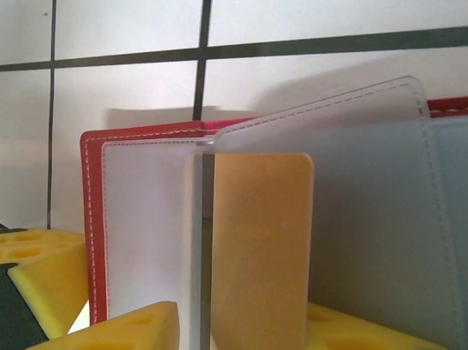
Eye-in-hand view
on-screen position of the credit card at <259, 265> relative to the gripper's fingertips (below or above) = above
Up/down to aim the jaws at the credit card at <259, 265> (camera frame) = up
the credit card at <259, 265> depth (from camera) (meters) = 0.073
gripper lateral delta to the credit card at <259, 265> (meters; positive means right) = 0.006
